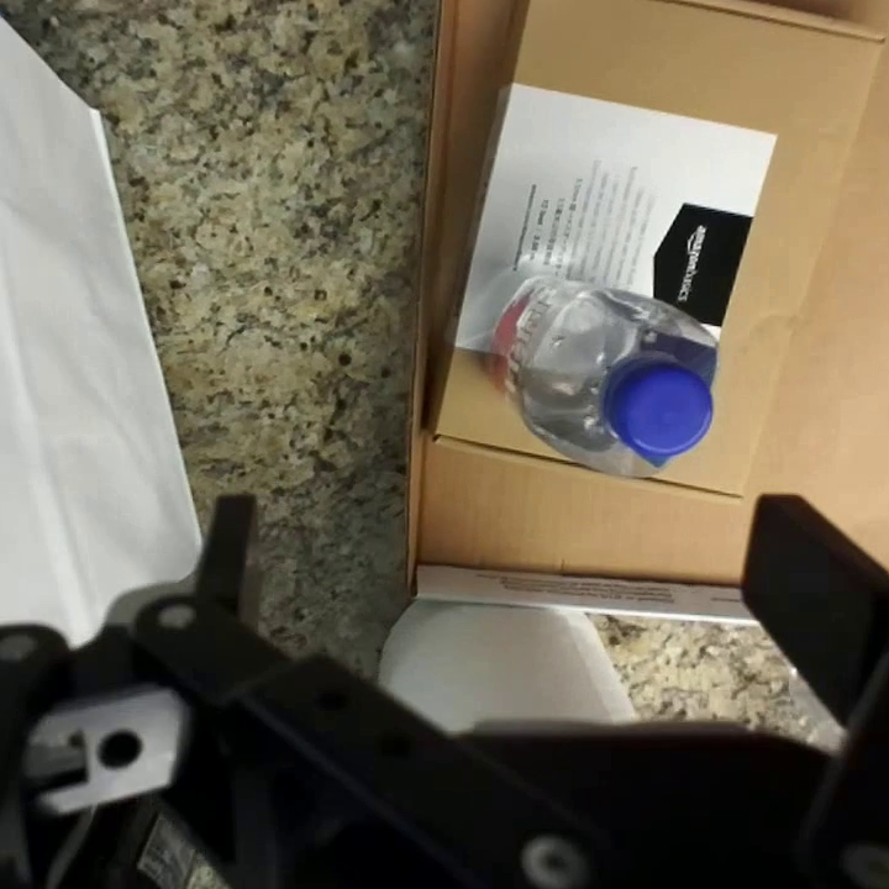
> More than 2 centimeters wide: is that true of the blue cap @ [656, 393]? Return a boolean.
True
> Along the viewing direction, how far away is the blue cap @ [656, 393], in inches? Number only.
11
